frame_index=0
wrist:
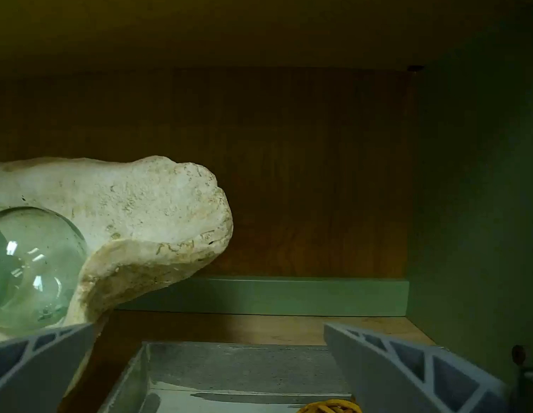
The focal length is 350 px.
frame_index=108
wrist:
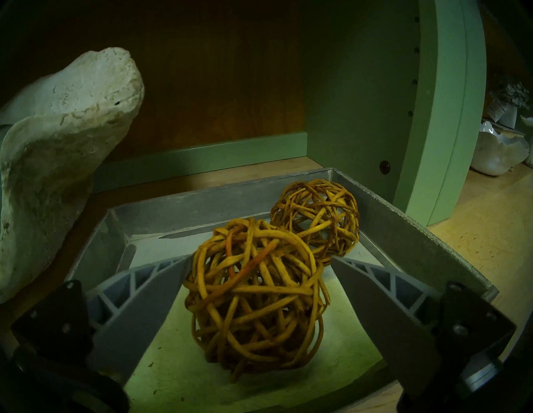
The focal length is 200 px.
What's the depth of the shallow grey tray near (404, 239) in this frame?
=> 16.0 centimetres
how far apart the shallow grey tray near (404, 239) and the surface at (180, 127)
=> 38.7 centimetres
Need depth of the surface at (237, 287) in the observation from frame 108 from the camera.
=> 8.3 centimetres
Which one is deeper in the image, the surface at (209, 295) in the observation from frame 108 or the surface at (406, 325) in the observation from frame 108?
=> The surface at (209, 295) in the observation from frame 108
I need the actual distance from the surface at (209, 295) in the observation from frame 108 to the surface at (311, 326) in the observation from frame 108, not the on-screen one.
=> 4.7 centimetres
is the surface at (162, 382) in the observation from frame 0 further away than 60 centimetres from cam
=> No
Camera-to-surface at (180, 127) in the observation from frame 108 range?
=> 36.8 centimetres
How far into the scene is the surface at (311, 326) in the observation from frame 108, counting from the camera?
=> 8.4 centimetres
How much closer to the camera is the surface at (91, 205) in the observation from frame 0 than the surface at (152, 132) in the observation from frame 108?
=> 6.2 centimetres
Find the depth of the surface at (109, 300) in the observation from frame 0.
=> 21.0 centimetres
